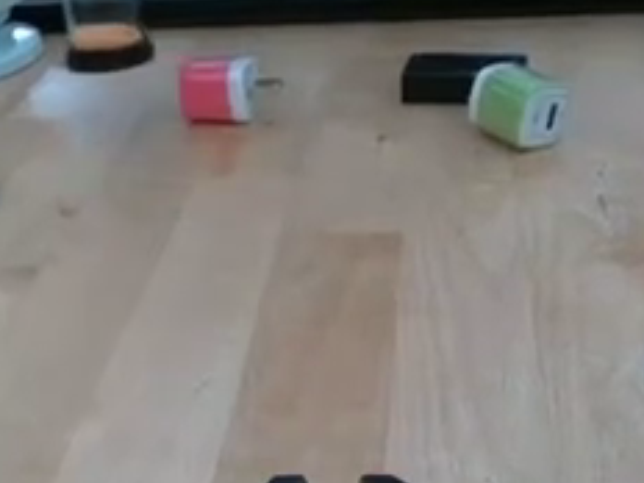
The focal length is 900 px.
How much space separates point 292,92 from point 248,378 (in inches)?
9.81

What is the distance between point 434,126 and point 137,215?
0.155 metres

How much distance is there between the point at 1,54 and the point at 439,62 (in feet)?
0.902

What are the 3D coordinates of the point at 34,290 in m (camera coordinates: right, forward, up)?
(-0.111, 0.339, -0.019)

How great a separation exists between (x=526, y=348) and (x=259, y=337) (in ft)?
0.289

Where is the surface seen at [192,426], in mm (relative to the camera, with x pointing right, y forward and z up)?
(-39, 267, -56)

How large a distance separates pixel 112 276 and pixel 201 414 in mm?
96

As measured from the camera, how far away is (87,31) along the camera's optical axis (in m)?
0.538

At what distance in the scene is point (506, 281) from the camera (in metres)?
0.332

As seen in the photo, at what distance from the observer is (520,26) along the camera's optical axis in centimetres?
58.2

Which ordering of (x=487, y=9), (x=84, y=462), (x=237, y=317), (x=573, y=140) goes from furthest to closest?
1. (x=487, y=9)
2. (x=573, y=140)
3. (x=237, y=317)
4. (x=84, y=462)

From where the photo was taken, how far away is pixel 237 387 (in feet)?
0.928

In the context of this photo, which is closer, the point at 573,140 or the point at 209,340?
the point at 209,340

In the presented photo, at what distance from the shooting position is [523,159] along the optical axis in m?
0.419

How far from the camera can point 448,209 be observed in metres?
0.380

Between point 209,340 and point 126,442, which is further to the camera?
point 209,340

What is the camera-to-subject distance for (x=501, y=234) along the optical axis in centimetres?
36.2

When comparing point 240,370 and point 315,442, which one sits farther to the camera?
point 240,370

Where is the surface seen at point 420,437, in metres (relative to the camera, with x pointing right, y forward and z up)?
(0.028, 0.261, -0.057)

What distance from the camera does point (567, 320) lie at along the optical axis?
1.014ft

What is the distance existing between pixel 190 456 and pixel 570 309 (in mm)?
141

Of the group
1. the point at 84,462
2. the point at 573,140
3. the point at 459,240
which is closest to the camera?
the point at 84,462

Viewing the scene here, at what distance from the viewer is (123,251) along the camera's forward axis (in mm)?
362
